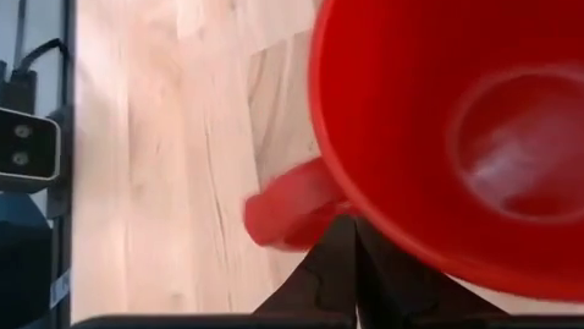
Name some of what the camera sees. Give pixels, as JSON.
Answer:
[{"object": "handle", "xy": [288, 212]}]

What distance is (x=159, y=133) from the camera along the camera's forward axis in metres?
0.24

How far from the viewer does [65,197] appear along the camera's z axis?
0.27 meters

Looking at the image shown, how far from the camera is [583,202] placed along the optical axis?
11.1cm

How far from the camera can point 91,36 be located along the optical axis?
30.1 cm

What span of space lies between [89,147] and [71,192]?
0.03 meters

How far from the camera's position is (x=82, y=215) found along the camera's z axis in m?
0.27

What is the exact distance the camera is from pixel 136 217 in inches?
9.38

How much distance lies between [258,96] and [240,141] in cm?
2.5

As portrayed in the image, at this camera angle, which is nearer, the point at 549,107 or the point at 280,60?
the point at 549,107

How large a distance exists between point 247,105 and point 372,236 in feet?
0.45

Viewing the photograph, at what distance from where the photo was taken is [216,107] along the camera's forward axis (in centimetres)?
22.1

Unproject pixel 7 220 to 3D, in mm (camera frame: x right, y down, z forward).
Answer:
(-209, 42, 307)

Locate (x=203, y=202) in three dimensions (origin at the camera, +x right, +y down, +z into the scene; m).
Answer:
(-0.046, 0.020, 0.213)

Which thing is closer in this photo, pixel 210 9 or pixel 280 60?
pixel 280 60

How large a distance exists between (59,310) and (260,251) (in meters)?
0.16

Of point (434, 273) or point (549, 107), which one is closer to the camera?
point (434, 273)

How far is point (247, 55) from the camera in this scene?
21.7 centimetres
